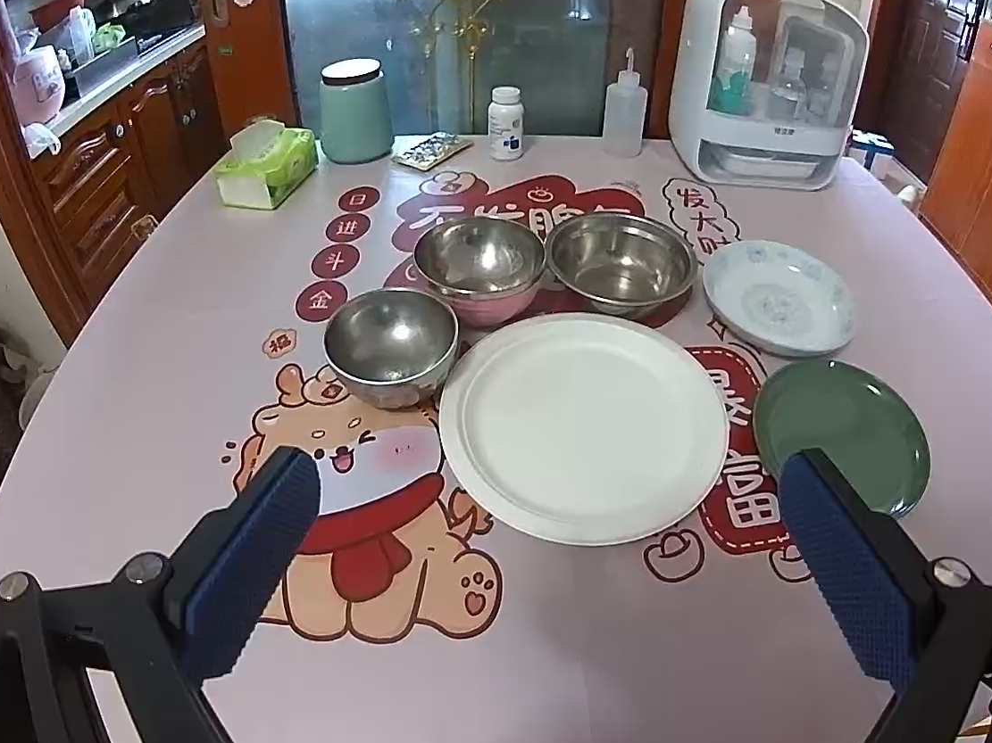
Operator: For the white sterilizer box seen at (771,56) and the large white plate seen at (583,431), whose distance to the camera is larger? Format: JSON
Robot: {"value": "white sterilizer box"}
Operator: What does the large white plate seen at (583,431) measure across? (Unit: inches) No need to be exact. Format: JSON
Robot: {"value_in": 9}
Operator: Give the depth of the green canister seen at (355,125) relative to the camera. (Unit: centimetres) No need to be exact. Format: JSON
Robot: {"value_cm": 73}
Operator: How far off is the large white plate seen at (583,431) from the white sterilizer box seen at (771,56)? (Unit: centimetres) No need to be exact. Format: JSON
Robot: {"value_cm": 58}
